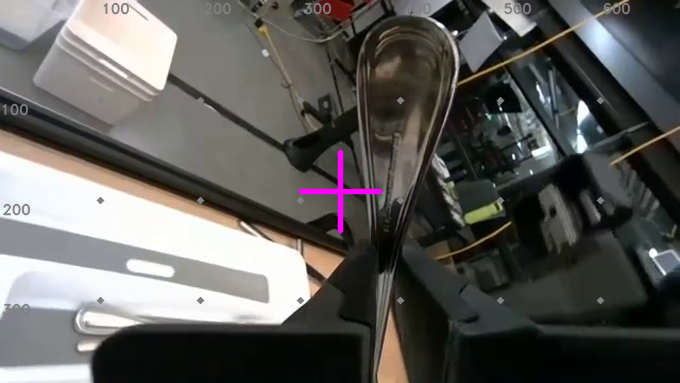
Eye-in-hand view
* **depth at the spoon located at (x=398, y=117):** 10 centimeters
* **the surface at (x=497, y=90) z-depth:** 387 centimeters
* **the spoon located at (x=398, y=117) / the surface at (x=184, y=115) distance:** 185 centimeters
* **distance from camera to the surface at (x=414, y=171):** 10 centimeters
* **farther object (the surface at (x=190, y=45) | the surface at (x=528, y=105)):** the surface at (x=528, y=105)
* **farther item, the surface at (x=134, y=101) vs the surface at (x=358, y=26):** the surface at (x=358, y=26)
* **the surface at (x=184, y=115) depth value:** 171 centimeters
